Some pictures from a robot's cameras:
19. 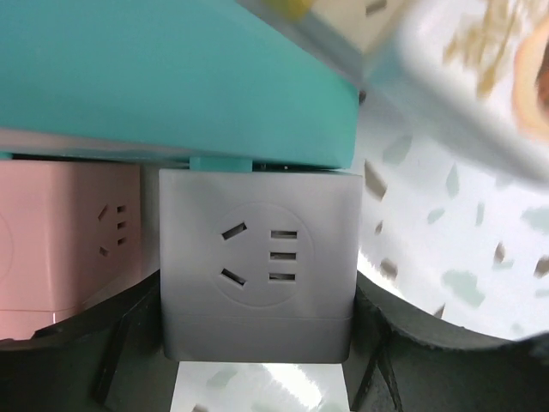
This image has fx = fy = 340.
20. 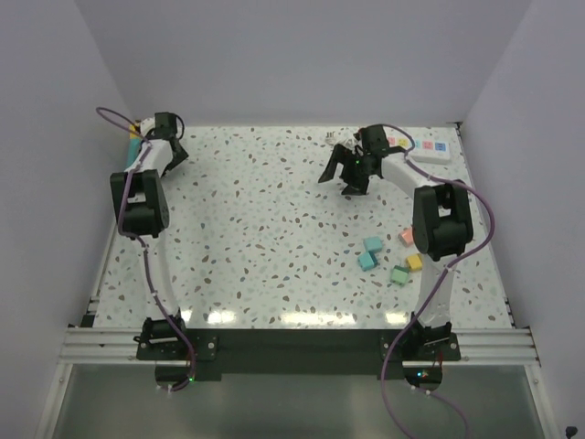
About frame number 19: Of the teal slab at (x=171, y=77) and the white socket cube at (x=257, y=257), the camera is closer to the teal slab.
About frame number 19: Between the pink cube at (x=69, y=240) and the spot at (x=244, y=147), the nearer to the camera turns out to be the spot at (x=244, y=147).
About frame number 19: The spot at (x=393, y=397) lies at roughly 7.0 cm from the camera.
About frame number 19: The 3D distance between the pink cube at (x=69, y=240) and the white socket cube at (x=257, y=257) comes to 6.0 cm.
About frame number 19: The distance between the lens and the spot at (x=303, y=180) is 9.1 cm.
